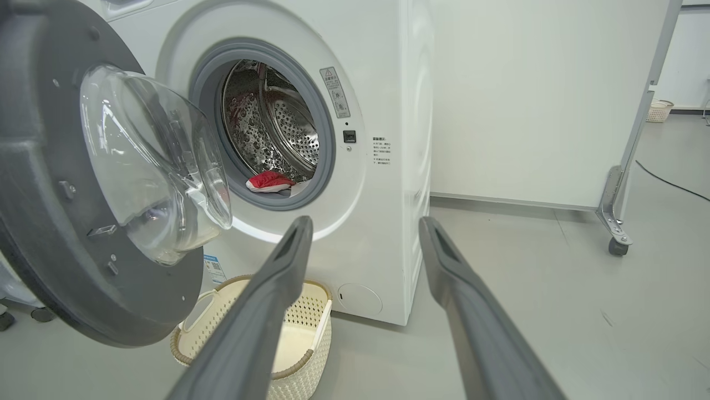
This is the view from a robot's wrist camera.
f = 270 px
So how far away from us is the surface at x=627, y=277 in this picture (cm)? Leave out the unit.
69.7
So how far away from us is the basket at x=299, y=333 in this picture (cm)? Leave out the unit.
64.5
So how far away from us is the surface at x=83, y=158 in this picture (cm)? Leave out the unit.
24.2
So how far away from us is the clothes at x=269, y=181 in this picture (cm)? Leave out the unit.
62.5
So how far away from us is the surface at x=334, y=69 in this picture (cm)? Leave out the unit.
39.6
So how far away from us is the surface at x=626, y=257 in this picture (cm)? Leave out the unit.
76.3
